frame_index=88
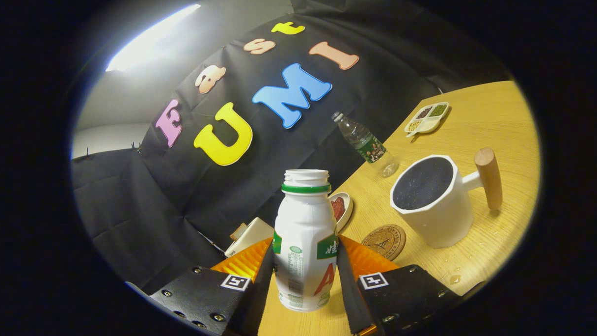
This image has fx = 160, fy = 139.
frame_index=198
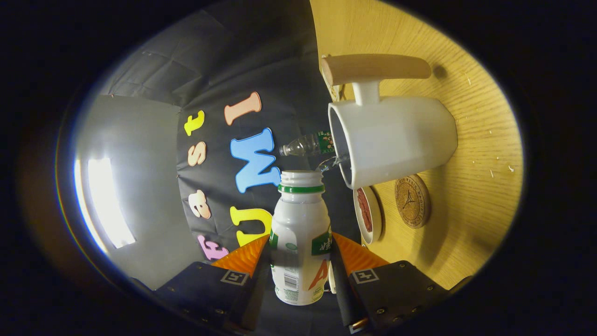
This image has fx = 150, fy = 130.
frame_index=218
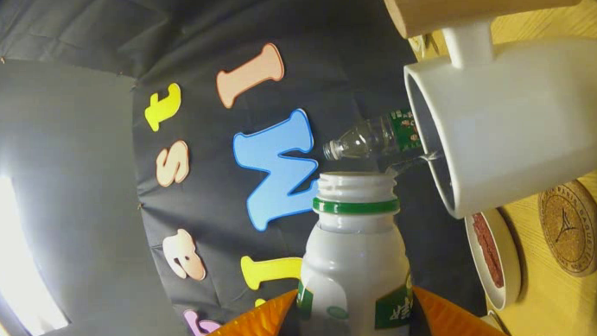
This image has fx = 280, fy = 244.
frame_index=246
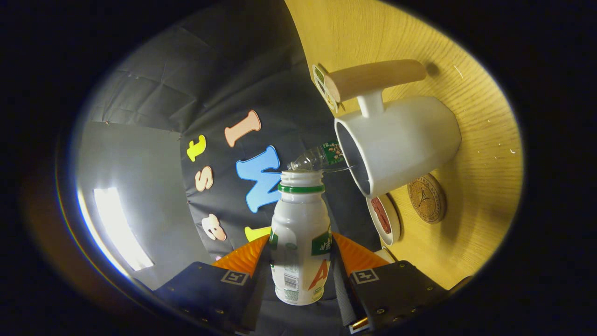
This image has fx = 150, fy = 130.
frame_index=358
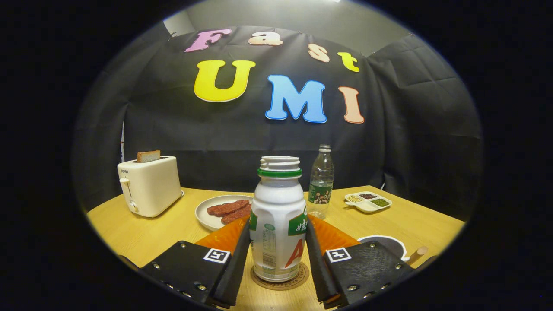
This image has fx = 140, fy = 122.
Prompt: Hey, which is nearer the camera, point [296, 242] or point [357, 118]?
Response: Point [296, 242] is the nearer one.

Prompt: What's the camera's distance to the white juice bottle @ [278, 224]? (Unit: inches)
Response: That's 3.8 inches.

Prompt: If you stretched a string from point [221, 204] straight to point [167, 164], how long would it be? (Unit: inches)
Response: Roughly 8.3 inches in a straight line.

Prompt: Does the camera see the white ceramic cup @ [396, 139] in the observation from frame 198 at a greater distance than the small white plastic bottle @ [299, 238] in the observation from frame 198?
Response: no

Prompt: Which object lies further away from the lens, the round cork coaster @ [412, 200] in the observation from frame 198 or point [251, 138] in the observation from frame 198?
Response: Point [251, 138] in the observation from frame 198 is the farther one.

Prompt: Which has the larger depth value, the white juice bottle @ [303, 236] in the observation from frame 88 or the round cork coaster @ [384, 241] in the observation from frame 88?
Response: The round cork coaster sits farther back.

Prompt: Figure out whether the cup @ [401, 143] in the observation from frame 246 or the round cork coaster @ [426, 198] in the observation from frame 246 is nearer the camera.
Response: That's the cup.

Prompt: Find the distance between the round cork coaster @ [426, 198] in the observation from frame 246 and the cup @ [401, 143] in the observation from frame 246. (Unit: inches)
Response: It's about 4.1 inches.

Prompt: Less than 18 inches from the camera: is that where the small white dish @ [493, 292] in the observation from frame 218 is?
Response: yes

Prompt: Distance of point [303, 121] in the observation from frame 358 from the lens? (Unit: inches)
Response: I'd estimate 27.0 inches.

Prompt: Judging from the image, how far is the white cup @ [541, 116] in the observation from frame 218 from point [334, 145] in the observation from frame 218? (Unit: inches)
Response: I get 11.9 inches.

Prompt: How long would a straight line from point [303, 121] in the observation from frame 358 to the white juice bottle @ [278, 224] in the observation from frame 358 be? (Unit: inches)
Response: approx 26.2 inches

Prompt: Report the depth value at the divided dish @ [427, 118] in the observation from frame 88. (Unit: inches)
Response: 13.5 inches or so.

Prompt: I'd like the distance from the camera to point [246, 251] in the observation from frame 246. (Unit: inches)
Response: 3.8 inches from the camera.

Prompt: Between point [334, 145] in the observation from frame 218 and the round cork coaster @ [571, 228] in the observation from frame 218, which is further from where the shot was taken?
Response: It's point [334, 145] in the observation from frame 218.

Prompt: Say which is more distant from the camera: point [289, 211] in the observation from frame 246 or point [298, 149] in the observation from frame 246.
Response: That would be point [298, 149] in the observation from frame 246.

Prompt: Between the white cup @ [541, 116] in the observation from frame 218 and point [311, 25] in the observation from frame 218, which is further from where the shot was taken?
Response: Point [311, 25] in the observation from frame 218, I'd say.

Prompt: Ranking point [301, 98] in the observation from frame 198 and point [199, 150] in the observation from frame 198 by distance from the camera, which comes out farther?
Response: Point [199, 150] in the observation from frame 198, it's more distant.

